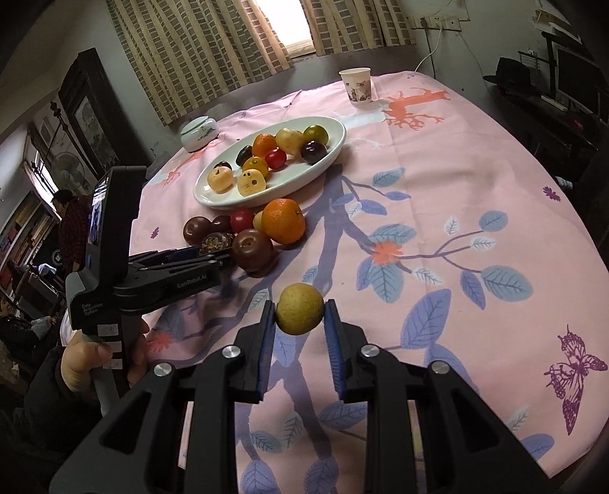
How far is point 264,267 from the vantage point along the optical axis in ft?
0.738

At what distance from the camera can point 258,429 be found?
0.351ft

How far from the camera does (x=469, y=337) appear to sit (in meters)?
0.116

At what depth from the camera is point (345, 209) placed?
24.1 cm

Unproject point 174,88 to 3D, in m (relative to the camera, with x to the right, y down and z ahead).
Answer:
(-0.755, -0.951, 0.998)

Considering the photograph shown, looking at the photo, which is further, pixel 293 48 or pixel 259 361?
pixel 293 48

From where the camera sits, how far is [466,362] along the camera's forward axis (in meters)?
0.107

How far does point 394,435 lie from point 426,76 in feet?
2.648

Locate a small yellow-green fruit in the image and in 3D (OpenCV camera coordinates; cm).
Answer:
(300, 309), at (-0.1, 2.9, 10.9)

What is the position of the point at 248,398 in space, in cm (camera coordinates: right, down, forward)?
(-1.7, 4.7, 6.1)

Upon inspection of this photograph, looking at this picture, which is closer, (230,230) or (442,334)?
(442,334)

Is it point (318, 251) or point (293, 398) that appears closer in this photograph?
point (293, 398)

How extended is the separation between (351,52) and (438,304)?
124.5 centimetres

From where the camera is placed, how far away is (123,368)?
0.438 ft

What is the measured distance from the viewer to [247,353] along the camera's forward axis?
78mm

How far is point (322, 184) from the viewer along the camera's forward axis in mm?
284

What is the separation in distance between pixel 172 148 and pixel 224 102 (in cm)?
57.5

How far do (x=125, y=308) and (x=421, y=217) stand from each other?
0.815ft
